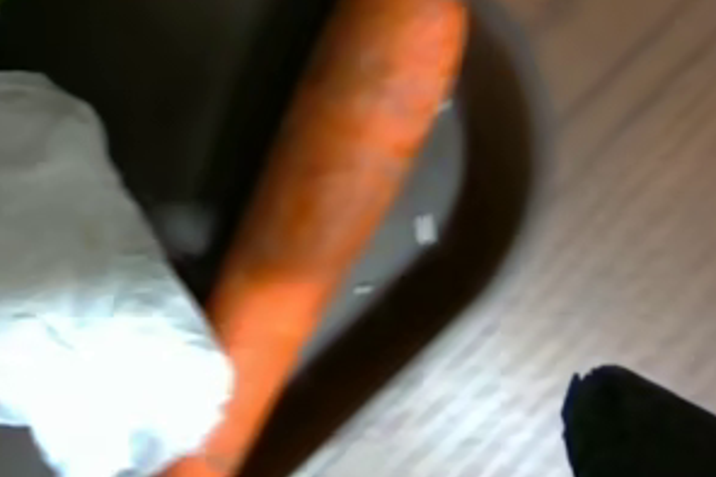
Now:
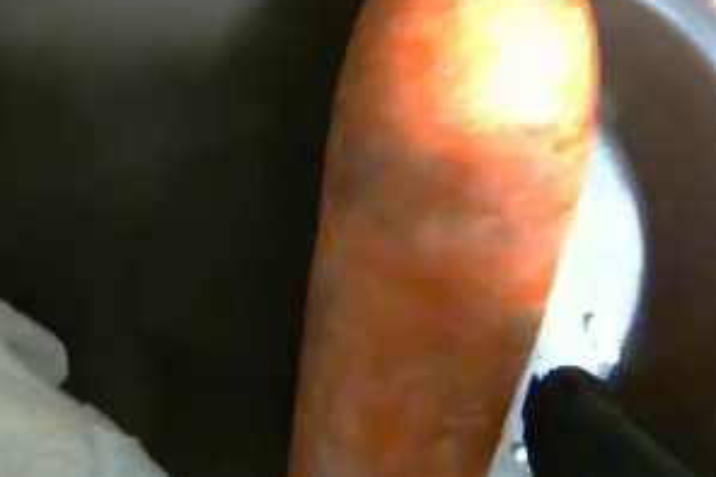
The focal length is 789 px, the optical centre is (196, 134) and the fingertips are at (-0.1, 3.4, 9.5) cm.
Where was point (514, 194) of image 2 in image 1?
[409, 93]
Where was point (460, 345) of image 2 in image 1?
[360, 171]
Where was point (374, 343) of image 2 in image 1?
[310, 162]
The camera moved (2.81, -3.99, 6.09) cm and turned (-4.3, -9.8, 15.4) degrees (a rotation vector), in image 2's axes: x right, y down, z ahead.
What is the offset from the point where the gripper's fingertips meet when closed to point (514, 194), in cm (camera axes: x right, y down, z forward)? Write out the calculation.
In image 1: (409, 93)
Lens distortion: small
Corrected for the turn = (409, 93) rotated by (4.3, 9.8, -15.4) degrees = (535, -49)
Disparity in y = -49 - 194 = -243 px
Pixels from centre = -49 - 134 = -183 px
Depth = (focal length × move down - pixels from centre × move ahead) / disparity = (789 × (-3.99) - (-183) × 6.09) / (-243) = (-3148.11 - (-1114.47)) / (-243) = -2033.64 / (-243) = 8.4 cm
Right of the camera = (x - centre x) × depth / focal length = (514 - 196) × 8.4 / 789 = 3.4 cm
Down from the camera = (y - centre y) × depth / focal length = (194 - 134) × 8.4 / 789 = 0.6 cm
From the fingertips = (right, down, depth) - fingertips = (3.4, 0.6, 8.4) - (-0.1, 3.4, 9.5) = (3.5, -2.8, -1.1) cm
Between the fingers? no
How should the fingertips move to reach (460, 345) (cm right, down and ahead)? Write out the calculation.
In image 1: (360, 171)
Lens distortion: small
Corrected for the turn = (360, 171) rotated by (4.3, 9.8, -15.4) degrees = (502, 47)
Disparity in y = 47 - 345 = -298 px
Pixels from centre = 47 - 134 = -87 px
Depth = (focal length × move down - pixels from centre × move ahead) / disparity = (789 × (-3.99) - (-87) × 6.09) / (-298) = (-3148.11 - (-529.83)) / (-298) = -2618.28 / (-298) = 8.8 cm
Right of the camera = (x - centre x) × depth / focal length = (460 - 196) × 8.8 / 789 = 2.9 cm
Down from the camera = (y - centre y) × depth / focal length = (345 - 134) × 8.8 / 789 = 2.4 cm
From the fingertips = (right, down, depth) - fingertips = (2.9, 2.4, 8.8) - (-0.1, 3.4, 9.5) = (3.0, -1.0, -0.7) cm
Between the fingers? maybe
